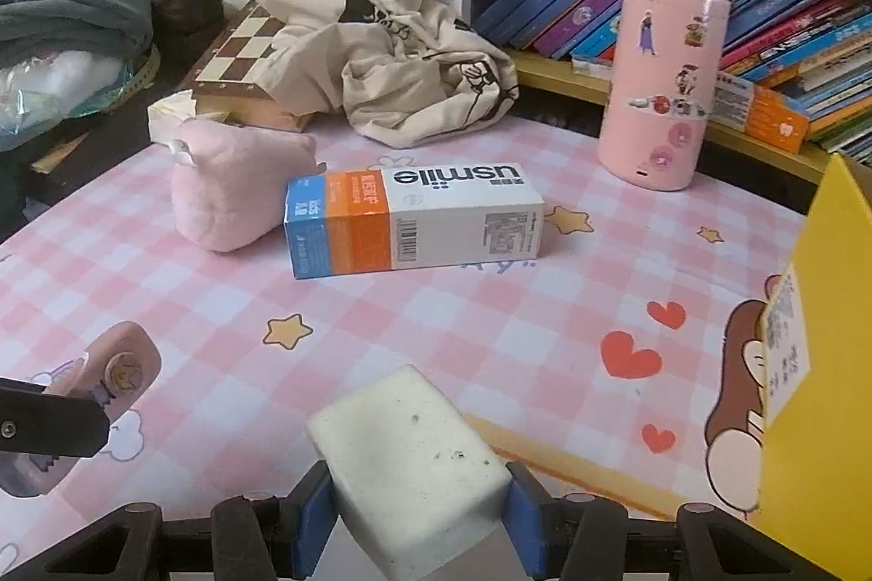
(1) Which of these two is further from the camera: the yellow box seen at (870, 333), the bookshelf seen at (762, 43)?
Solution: I'd go with the bookshelf.
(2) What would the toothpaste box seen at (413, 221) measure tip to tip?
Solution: It measures roughly 14.4 cm.
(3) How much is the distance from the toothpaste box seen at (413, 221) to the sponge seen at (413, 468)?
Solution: Somewhere around 18.8 cm.
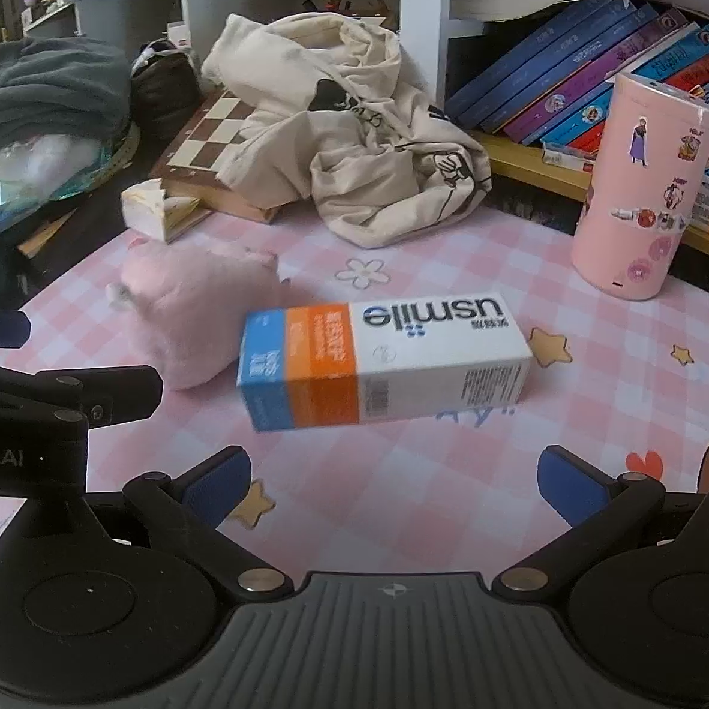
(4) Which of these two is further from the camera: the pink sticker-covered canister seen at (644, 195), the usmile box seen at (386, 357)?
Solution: I'd go with the pink sticker-covered canister.
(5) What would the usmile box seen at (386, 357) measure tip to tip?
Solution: It measures roughly 14.6 cm.
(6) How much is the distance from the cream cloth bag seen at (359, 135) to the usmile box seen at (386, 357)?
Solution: Somewhere around 22.4 cm.
